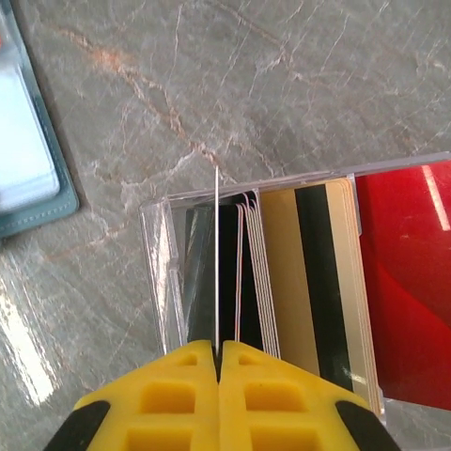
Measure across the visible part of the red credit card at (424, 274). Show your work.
Actual size ≈ 7.8 cm
Edges: (411, 167), (442, 408)
Size in the image = √((442 − 411)² + (408 − 167)²) = 243 px
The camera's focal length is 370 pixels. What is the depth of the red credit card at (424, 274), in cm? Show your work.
Depth = focal length × actual size / size in the image = 370 × 7.8 / 243 = 11.9 cm
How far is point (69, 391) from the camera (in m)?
0.181
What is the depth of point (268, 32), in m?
0.182
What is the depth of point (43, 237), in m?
0.180
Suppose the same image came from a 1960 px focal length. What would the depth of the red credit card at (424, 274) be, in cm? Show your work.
Depth = focal length × actual size / size in the image = 1960 × 7.8 / 243 = 62.9 cm
